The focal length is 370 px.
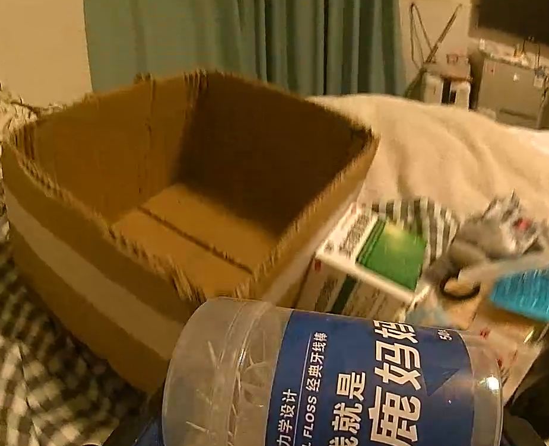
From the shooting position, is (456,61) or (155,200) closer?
(155,200)

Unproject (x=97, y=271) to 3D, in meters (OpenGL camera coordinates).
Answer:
(-0.090, -0.021, -0.169)

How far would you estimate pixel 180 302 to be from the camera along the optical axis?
0.470 feet

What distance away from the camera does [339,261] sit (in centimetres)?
24.4

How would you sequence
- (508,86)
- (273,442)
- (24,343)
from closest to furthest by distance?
(273,442)
(24,343)
(508,86)

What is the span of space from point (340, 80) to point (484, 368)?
252.7 cm

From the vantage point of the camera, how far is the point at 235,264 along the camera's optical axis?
1.187 ft

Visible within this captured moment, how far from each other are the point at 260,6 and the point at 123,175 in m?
2.338

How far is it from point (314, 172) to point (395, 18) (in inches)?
84.34

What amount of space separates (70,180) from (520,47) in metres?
2.491

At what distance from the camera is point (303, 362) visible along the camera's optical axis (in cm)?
8.2

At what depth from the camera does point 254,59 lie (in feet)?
7.684

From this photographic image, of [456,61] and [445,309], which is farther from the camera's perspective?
[456,61]

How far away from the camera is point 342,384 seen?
0.077 meters

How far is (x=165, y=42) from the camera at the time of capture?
1434 mm

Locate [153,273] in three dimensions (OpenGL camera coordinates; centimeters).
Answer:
(-5.1, -2.0, -14.5)

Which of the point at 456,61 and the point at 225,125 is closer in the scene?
the point at 225,125

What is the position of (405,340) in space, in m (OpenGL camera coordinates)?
(0.033, -0.030, -0.086)

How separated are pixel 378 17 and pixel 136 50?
1522mm

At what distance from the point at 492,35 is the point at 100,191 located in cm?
239.9

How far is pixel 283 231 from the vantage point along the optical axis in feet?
1.328

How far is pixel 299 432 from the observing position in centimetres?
7.3

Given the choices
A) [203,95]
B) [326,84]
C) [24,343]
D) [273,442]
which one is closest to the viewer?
[273,442]
